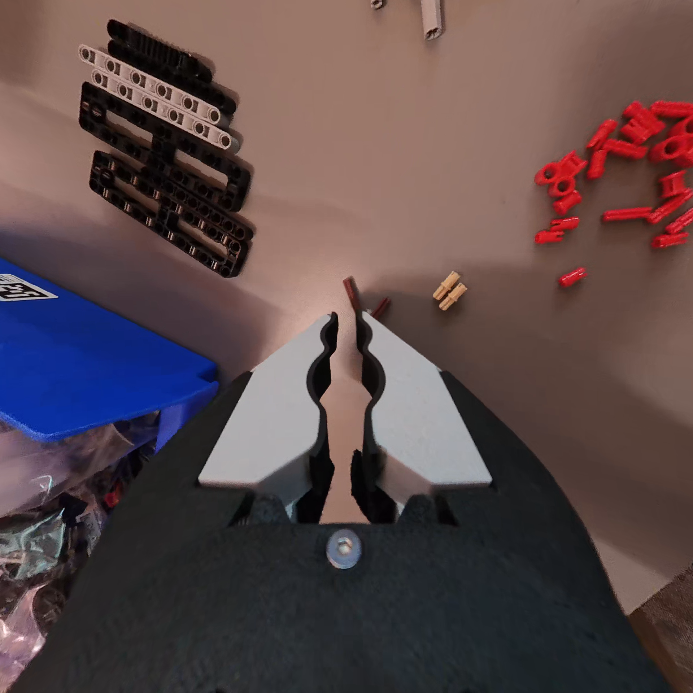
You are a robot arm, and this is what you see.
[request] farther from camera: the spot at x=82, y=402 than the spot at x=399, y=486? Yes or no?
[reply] yes
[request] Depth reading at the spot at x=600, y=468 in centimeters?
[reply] 16 cm
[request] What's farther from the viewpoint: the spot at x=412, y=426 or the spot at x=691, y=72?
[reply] the spot at x=691, y=72
